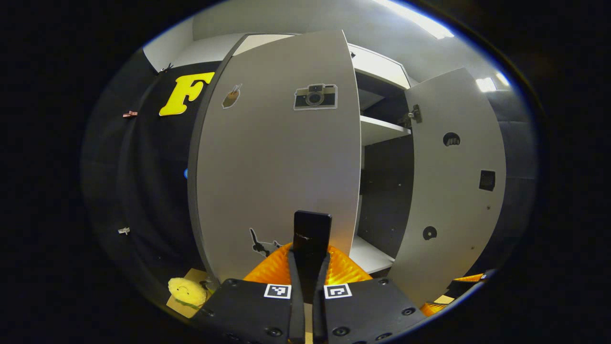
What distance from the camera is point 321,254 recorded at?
0.12 meters

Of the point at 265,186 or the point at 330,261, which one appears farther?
the point at 265,186

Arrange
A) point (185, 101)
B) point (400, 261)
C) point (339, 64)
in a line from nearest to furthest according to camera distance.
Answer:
point (339, 64) < point (400, 261) < point (185, 101)

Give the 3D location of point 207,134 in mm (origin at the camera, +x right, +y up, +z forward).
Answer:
(-124, 58, 162)

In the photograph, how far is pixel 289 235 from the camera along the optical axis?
159 mm

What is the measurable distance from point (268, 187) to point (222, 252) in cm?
13.3

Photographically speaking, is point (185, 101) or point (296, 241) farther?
point (185, 101)

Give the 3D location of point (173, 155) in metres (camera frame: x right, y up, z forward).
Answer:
(-0.534, 0.086, 0.449)

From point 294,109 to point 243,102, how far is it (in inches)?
2.69

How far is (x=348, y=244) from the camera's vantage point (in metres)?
0.15

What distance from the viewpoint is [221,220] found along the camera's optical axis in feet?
0.55

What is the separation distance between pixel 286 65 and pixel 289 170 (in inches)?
6.34

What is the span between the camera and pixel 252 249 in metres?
0.16

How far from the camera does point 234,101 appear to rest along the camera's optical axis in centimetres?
16.2

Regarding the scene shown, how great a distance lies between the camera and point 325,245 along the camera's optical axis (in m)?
0.12

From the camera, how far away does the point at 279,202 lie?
0.525 feet

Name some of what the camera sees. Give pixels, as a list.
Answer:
- square black-and-white marker [277, 290]

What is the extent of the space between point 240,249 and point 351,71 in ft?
0.98
